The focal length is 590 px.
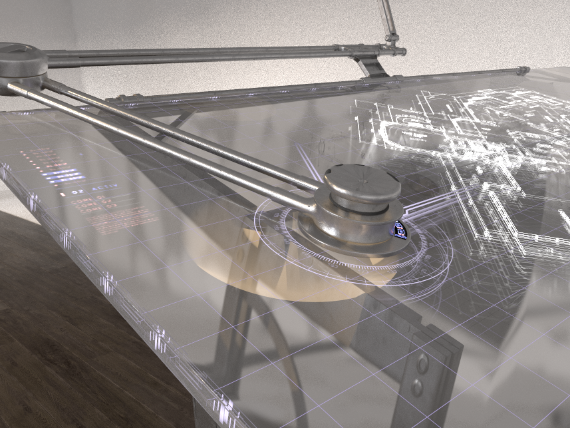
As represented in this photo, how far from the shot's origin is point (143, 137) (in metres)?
0.84

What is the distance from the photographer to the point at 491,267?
0.68 meters

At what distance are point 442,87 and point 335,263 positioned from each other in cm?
105

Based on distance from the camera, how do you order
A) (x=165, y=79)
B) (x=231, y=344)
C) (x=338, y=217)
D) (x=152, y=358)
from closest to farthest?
(x=231, y=344) → (x=338, y=217) → (x=152, y=358) → (x=165, y=79)

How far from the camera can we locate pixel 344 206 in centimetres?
68

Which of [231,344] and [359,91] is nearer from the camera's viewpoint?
[231,344]

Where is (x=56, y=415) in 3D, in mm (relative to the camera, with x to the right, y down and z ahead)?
(-686, 606, 1811)

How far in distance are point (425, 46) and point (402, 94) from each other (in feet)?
7.44

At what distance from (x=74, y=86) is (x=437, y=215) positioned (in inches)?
288

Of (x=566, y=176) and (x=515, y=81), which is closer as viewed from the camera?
(x=566, y=176)

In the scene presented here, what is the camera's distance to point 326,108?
121cm

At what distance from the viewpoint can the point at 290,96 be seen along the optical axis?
1.26 metres

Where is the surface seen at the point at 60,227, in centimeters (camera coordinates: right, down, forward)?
(-24, 1, 64)

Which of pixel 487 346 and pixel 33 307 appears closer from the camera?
pixel 487 346

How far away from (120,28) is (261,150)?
236 inches

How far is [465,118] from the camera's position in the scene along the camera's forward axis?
128cm

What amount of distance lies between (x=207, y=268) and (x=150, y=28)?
5734 millimetres

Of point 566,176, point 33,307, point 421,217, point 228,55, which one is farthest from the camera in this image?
point 33,307

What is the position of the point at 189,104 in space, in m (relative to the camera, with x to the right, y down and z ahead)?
(-0.18, -0.21, 1.11)

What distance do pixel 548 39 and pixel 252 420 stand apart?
3.02 m

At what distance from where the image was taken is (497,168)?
3.31 feet

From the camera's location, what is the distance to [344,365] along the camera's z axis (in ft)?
1.64

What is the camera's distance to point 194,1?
17.1 ft
